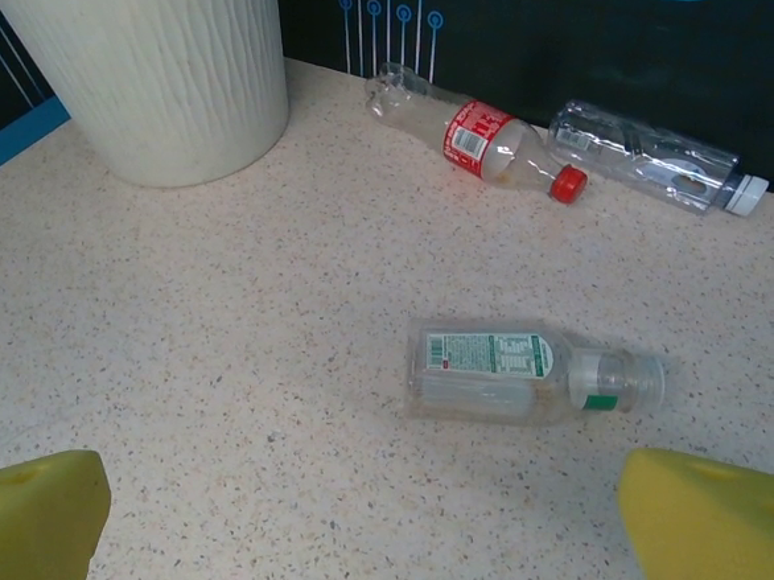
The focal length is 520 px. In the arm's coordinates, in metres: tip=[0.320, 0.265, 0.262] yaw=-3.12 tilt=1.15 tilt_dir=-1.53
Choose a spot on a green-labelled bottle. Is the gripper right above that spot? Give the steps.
Green-labelled bottle: pixel (523, 374)
Spot straight below the gripper: below the image
Offset right in the image: about 0.091 m
Offset up in the image: about 0.124 m
Image right, in the arm's axes = (cos(yaw), sin(yaw)) = (cos(-3.12), sin(-3.12)) = (-1.000, -0.022)
Image up, in the arm's axes = (-sin(yaw), cos(yaw)) = (0.022, -1.000)
Move = offset right * image right + offset up * image up = 0.091 * (-1.000, -0.022) + 0.124 * (0.022, -1.000) = (-0.088, -0.126) m
New position = tip + move = (0.320, 0.265) + (-0.088, -0.126) = (0.232, 0.139) m
Distance to move = sqrt((-0.088)^2 + (-0.126)^2) = 0.154 m
Lined up (within 0.02 m)? 0.154 >= 0.02, so no
